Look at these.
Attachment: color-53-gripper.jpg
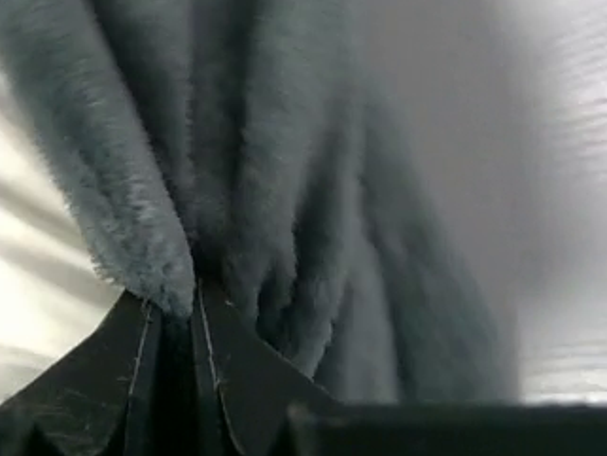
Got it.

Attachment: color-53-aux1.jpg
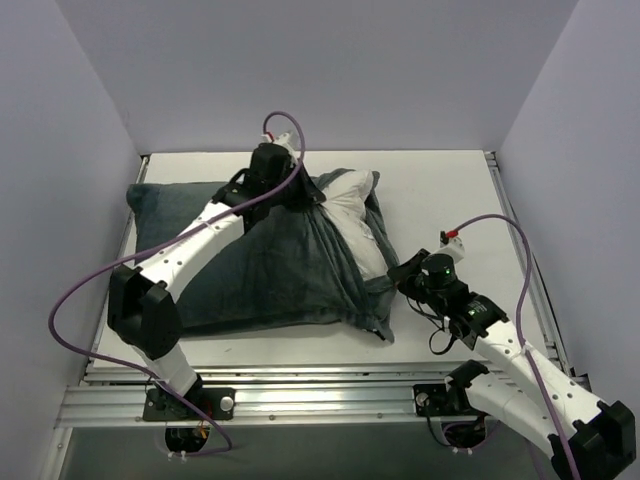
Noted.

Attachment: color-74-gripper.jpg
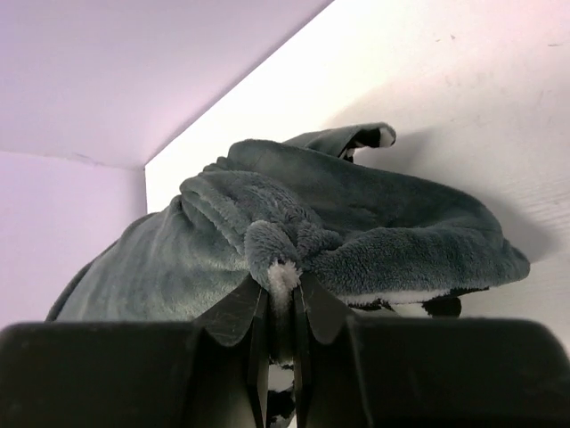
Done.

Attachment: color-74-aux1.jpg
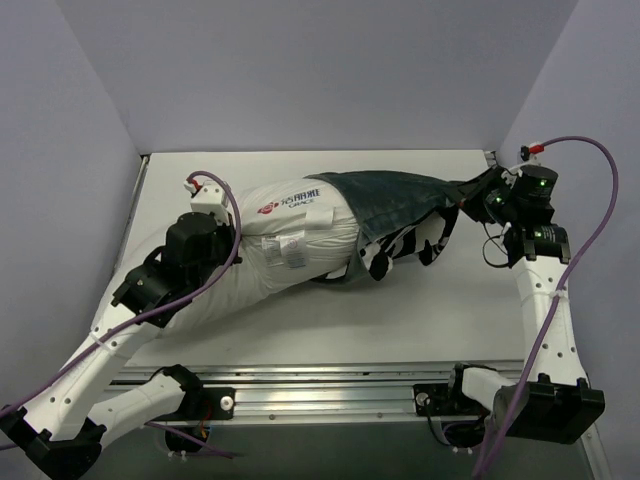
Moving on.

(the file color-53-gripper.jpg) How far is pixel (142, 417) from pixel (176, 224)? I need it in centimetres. 5.0 cm.
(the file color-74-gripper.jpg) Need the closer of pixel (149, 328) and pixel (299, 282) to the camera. Pixel (149, 328).
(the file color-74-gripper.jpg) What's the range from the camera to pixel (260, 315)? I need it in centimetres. 8.3 cm.
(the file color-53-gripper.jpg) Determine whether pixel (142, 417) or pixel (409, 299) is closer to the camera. Pixel (142, 417).
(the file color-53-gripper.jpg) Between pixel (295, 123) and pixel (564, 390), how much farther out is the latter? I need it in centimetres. 10.8 cm.
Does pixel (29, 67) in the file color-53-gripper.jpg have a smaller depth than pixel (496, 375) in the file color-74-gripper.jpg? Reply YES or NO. NO.
